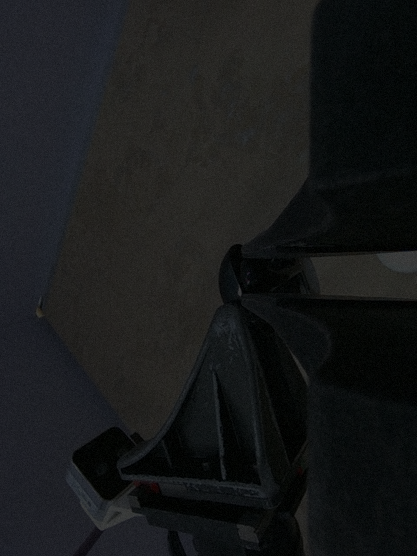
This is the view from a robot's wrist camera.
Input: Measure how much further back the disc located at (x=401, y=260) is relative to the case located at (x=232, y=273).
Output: 13.5 cm
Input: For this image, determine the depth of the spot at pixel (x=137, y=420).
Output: 59.8 cm
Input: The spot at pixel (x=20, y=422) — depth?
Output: 59.2 cm
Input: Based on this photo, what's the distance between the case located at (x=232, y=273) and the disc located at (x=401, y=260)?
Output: 20.3 cm
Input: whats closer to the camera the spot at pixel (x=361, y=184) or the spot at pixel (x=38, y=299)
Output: the spot at pixel (x=361, y=184)
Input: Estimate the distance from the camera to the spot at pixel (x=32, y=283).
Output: 68.9 cm
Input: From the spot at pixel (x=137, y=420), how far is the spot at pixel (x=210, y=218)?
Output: 39.6 cm
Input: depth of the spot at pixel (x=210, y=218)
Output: 41.9 cm
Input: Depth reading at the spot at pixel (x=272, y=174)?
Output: 36.1 cm
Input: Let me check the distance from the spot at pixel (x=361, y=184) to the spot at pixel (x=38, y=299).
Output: 80.5 cm
